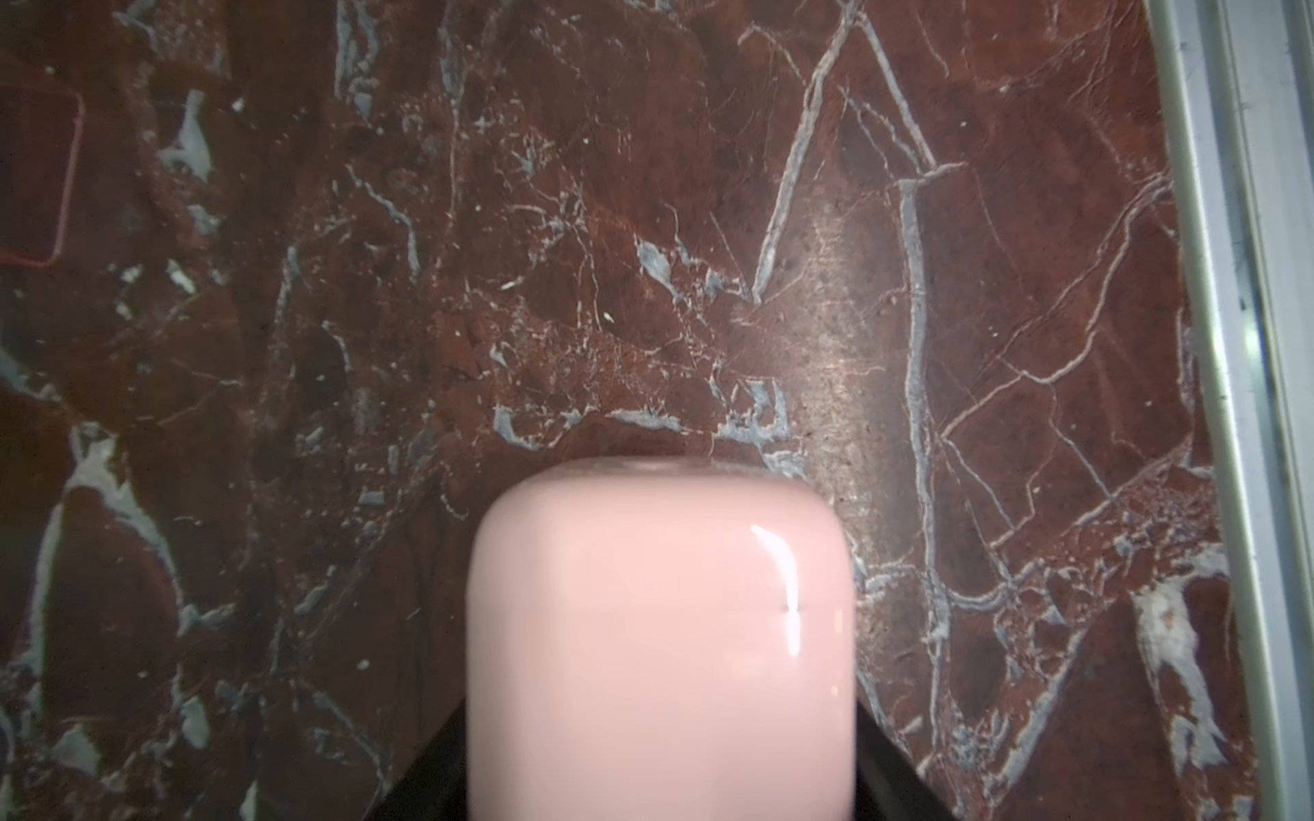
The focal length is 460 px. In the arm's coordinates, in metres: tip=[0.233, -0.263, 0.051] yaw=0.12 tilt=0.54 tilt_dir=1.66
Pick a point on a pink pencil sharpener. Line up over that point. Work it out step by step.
Pink pencil sharpener: at (661, 640)
Spot straight below the gripper: (656, 667)
Error right in the image ~ -0.001 m
Error up in the image ~ 0.020 m
Image right, in the arm's axes = (cos(yaw), sin(yaw)) = (cos(0.12), sin(0.12)) = (0.993, 0.120)
Image up, in the arm's axes = (-sin(yaw), cos(yaw)) = (-0.120, 0.993)
Move = error right * image right + error up * image up = -0.001 * (0.993, 0.120) + 0.020 * (-0.120, 0.993) = (-0.003, 0.020) m
Goal = tip + move = (0.233, -0.263) + (-0.003, 0.020) = (0.230, -0.243) m
Length of the move = sqrt((-0.003)**2 + 0.020**2) = 0.02022 m
Lined up to begin with (within 0.02 m)? 0.02022 >= 0.02, so no
